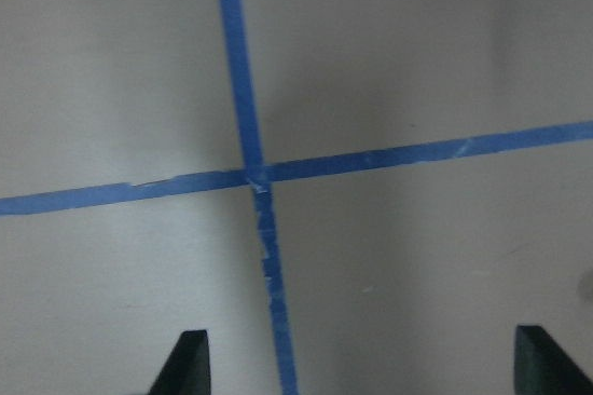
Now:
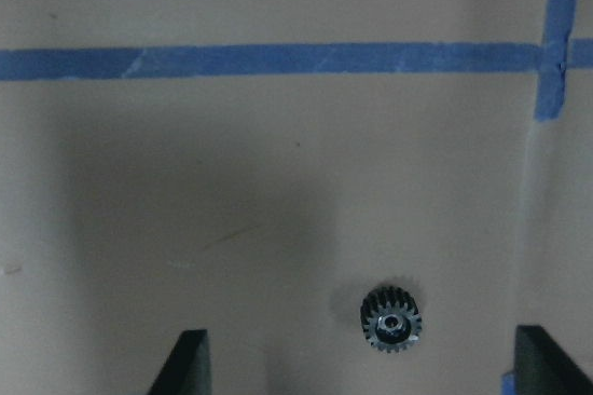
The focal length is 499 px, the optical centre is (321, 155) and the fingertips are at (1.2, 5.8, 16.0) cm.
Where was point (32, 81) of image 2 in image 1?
[396, 166]
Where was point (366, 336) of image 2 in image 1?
out of view
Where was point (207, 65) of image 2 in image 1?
[509, 143]
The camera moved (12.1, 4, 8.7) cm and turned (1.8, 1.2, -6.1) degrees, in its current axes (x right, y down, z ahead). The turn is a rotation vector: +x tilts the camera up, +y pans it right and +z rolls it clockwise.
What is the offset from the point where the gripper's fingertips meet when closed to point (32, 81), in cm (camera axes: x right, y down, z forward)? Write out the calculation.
Same point in image 1: (396, 166)
Lens distortion: small
With the camera's turn undone = (396, 166) rotated by (-1.8, -1.2, 6.1) degrees = (383, 189)
Parallax in x = 383 − 32 = 351 px
Pixels from centre = 383 − 321 = 62 px
Depth = (focal length × move right − pixels from centre × move ahead) / parallax = (499 × 12.1 − 62 × 8.7) / 351 = (6037.9 − 539.4) / 351 = 5498.5 / 351 = 15.7 cm
Right of the camera = (x − centre x) × depth / focal length = (32 − 321) × 15.7 / 499 = -9.1 cm
Down from the camera = (y − centre y) × depth / focal length = (81 − 155) × 15.7 / 499 = -2.3 cm
Offset = (right, down, depth) − fingertips = (-9.1, -2.3, 15.7) − (1.2, 5.8, 16.0) = (-10.3, -8.1, -0.3) cm
Is that point where the fingertips would close? no
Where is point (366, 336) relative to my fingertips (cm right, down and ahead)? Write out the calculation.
Same point in image 1: out of view, so can't triangulate
Depth ≈ 18.3 cm
Right of the camera = (x − centre x) × depth / focal length = (366 − 321) × 18.3 / 499 = 1.7 cm
Down from the camera = (y − centre y) × depth / focal length = (336 − 155) × 18.3 / 499 = 6.6 cm
Offset = (right, down, depth) − fingertips = (1.7, 6.6, 18.3) − (1.2, 5.8, 16.0) = (0.5, 0.8, 2.3) cm
Is that point where the fingertips would close? no
